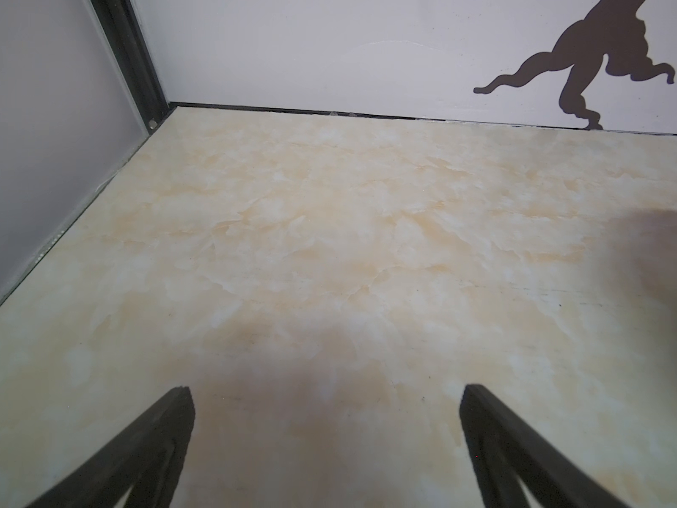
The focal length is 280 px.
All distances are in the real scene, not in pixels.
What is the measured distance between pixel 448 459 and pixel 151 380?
17.1cm

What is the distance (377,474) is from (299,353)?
7.1 centimetres

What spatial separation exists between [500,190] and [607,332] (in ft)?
0.48

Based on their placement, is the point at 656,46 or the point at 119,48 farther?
the point at 656,46

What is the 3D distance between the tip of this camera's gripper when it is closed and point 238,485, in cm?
8.6

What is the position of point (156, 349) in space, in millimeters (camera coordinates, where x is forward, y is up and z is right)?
(177, -56, -116)

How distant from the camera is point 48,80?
0.26 meters

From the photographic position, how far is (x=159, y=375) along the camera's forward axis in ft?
0.55

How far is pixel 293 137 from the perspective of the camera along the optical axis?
34.0cm

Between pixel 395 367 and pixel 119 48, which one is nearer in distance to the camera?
pixel 395 367

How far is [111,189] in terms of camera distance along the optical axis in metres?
0.26

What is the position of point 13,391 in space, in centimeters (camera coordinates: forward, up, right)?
(15.7, -7.4, -18.6)

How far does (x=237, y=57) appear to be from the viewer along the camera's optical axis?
0.37 m

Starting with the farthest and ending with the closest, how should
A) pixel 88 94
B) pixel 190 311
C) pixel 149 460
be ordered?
pixel 88 94
pixel 190 311
pixel 149 460

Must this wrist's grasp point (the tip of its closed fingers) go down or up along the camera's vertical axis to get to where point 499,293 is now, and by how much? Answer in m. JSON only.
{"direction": "up", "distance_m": 0.020}

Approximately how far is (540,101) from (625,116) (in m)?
0.13

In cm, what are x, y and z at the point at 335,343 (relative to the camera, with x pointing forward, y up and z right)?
(18.8, -5.4, -0.2)

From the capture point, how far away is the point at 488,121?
420 mm

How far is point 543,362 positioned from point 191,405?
20.3 centimetres

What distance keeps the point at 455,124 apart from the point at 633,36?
23.1cm

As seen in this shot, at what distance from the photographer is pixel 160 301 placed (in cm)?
19.7

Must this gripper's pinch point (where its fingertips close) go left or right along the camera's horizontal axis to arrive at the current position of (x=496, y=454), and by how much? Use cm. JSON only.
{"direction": "right", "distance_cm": 4.8}

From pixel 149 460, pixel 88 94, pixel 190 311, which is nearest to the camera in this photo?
pixel 149 460

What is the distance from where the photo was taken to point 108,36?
32.2cm

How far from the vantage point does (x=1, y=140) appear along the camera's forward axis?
0.23 metres

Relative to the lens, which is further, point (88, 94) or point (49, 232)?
point (88, 94)

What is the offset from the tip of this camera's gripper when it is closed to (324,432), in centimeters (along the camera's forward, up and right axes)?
(6.2, -4.3, -0.2)
